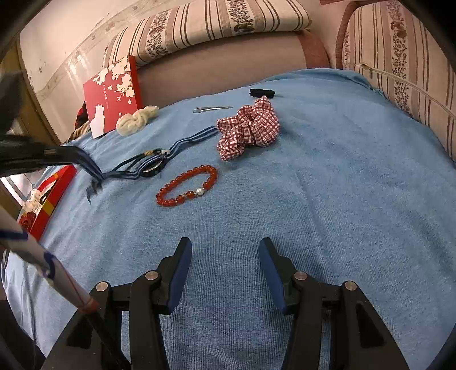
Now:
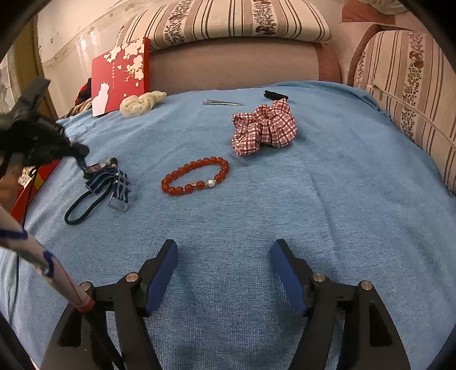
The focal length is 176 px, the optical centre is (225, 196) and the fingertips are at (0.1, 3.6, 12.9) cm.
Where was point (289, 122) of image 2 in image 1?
[271, 119]
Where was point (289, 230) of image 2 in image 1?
[275, 228]
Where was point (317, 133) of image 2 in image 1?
[305, 125]
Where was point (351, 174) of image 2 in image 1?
[342, 163]
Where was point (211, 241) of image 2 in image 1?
[200, 246]
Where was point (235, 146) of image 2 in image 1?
[220, 151]
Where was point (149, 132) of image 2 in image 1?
[145, 149]
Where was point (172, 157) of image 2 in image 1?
[166, 170]
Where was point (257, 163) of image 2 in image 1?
[244, 165]
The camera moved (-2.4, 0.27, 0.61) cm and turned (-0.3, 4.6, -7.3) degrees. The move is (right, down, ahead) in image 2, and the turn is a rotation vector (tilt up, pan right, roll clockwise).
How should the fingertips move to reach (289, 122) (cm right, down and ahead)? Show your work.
Same point in image 1: (271, 119)
Lens distortion: too large to triangulate
Depth by eye ≈ 17.5 cm
Right of the camera ≈ 7.3 cm
Down from the camera ≈ -8.4 cm
From the fingertips = (right, down, depth) - fingertips = (7.3, -8.4, 17.5) - (0.1, 3.6, 12.9) = (7.2, -12.0, 4.6) cm
Between the fingers? no
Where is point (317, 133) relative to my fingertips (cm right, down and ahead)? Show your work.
Same point in image 1: (305, 125)
Lens distortion: too large to triangulate
Depth by eye ≈ 20.3 cm
Right of the camera ≈ 12.5 cm
Down from the camera ≈ -8.6 cm
From the fingertips = (right, down, depth) - fingertips = (12.5, -8.6, 20.3) - (0.1, 3.6, 12.9) = (12.4, -12.2, 7.4) cm
Between the fingers? no
